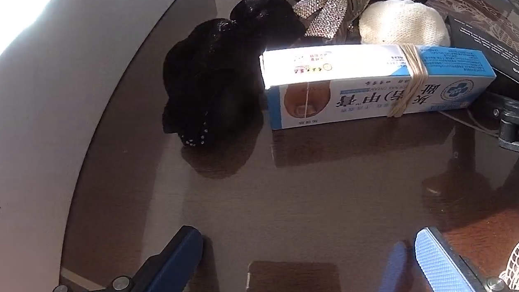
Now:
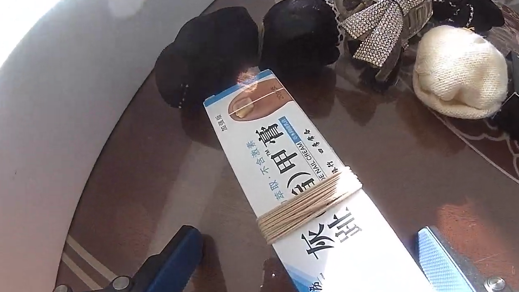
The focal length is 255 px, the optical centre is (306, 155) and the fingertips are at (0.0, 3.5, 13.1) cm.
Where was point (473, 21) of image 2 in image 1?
out of view
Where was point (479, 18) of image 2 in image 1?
out of view
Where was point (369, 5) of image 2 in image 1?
out of view
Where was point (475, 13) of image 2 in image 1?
out of view
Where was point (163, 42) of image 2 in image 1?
[123, 61]
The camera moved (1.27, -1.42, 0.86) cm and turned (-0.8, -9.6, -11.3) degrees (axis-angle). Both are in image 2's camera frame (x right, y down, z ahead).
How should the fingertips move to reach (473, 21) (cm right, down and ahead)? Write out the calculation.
Same point in image 1: out of view, so can't triangulate
Estimated depth ≈ 17.0 cm
Right of the camera ≈ 15.1 cm
Down from the camera ≈ -12.1 cm
From the fingertips = (right, down, depth) - fingertips = (15.1, -12.1, 17.0) - (0.0, 3.5, 13.1) = (15.1, -15.6, 3.9) cm
Between the fingers? no
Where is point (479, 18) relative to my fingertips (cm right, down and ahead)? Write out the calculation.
Same point in image 1: out of view, so can't triangulate
Estimated depth ≈ 16.7 cm
Right of the camera ≈ 15.7 cm
Down from the camera ≈ -12.4 cm
From the fingertips = (right, down, depth) - fingertips = (15.7, -12.4, 16.7) - (0.0, 3.5, 13.1) = (15.7, -15.9, 3.6) cm
Between the fingers? no
